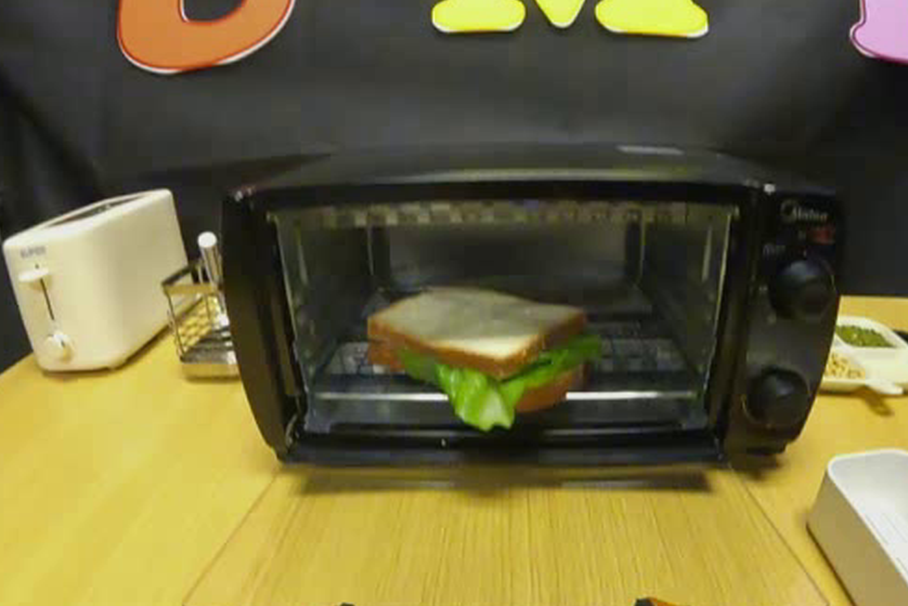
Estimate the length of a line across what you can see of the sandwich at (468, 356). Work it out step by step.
Physical size ≈ 13.7 cm
Edge pixels: (369, 337), (582, 378)
Size in pixels = √((582 − 369)² + (378 − 337)²) = 217 px
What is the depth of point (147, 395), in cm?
43.9
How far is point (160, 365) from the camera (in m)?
0.49
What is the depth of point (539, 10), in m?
0.56
